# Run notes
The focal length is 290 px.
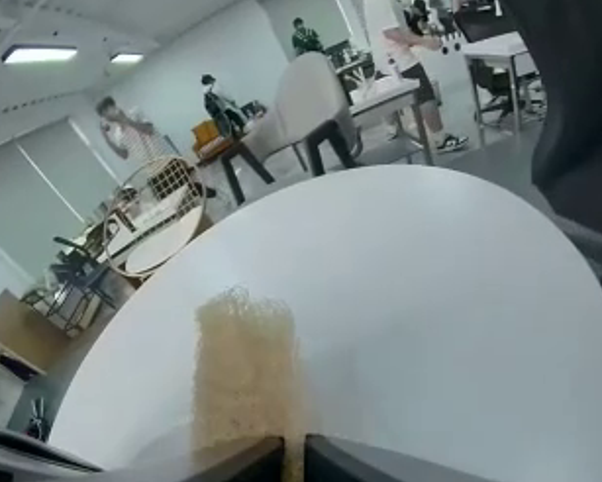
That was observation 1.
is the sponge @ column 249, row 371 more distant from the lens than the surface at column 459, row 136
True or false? false
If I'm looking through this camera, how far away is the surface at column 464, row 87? about 324.5 cm
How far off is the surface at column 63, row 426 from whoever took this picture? about 24.3 cm
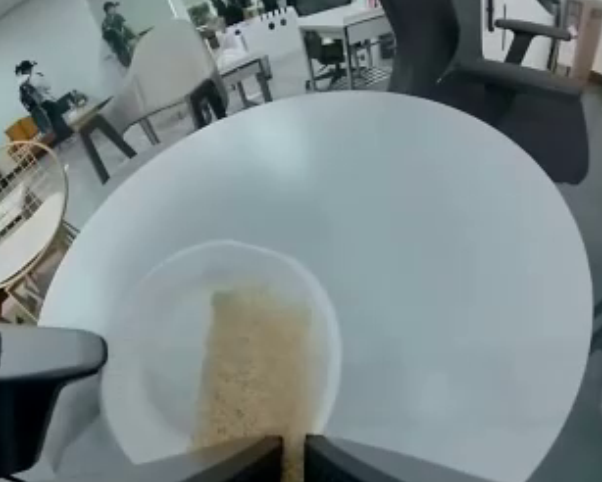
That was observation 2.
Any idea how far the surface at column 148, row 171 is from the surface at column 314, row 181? about 25.3 cm
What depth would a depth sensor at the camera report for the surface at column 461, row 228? about 22.0 cm
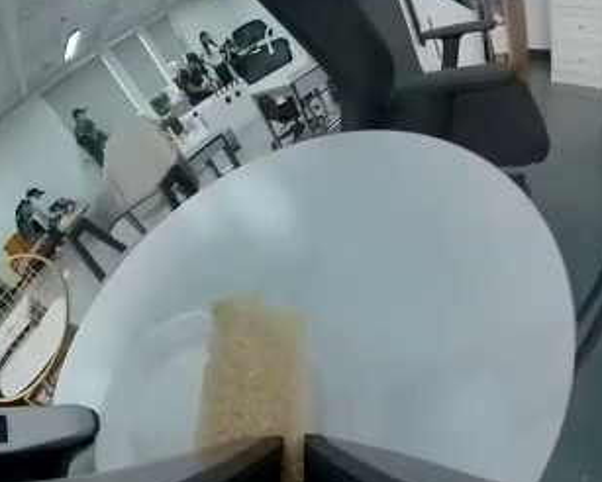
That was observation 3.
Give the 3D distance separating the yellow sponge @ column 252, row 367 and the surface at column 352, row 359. about 8.8 cm
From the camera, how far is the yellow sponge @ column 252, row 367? about 12.1 cm
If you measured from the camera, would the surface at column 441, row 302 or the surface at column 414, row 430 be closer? the surface at column 414, row 430
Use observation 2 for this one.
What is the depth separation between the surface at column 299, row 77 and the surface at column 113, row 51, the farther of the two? about 116.0 cm
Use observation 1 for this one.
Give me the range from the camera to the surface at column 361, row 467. about 6.9 cm
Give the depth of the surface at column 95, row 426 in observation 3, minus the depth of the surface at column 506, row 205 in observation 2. -7.3 cm
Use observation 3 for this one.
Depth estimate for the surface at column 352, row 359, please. about 18.5 cm
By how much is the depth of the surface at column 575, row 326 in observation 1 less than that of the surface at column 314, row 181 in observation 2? 18.0 cm
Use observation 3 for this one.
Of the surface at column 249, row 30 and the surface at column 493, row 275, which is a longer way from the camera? the surface at column 249, row 30
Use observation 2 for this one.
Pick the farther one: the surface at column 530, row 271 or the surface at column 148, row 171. the surface at column 148, row 171
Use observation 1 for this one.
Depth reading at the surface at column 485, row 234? about 20.1 cm
